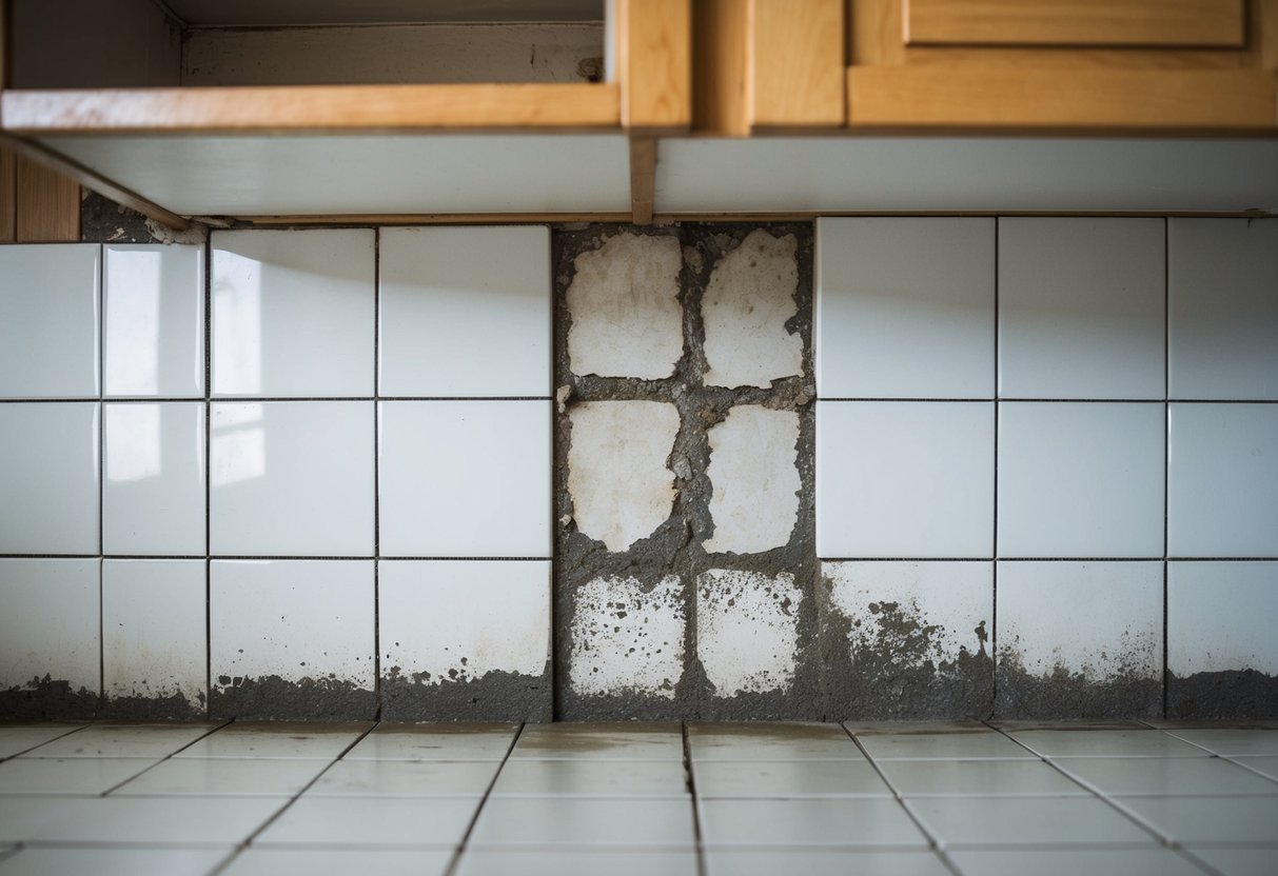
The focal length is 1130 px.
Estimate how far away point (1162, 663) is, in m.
0.941
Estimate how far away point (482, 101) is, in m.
0.697
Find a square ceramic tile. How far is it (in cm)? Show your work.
Location: (1024, 820)
Edges: (906, 804), (1152, 838)
Apparent size = √((1152 - 906)² + (838 - 804)²) = 248 px
True size ≈ 16.1 cm
Depth = focal length · true size / apparent size = 1130 · 16.1 / 248 = 73.4 cm
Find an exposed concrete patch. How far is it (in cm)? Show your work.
Location: (753, 313)
Edges: (744, 384), (763, 229)
Apparent size = √((763 - 744)² + (384 - 229)²) = 156 px
True size ≈ 13.1 cm
Depth = focal length · true size / apparent size = 1130 · 13.1 / 156 = 94.9 cm
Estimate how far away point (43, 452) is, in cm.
95.3
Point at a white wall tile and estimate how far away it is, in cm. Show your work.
Location: (905, 307)
Edges: (901, 219), (909, 397)
Apparent size = √((909 - 901)² + (397 - 219)²) = 178 px
True size ≈ 14.9 cm
Depth = focal length · true size / apparent size = 1130 · 14.9 / 178 = 94.6 cm
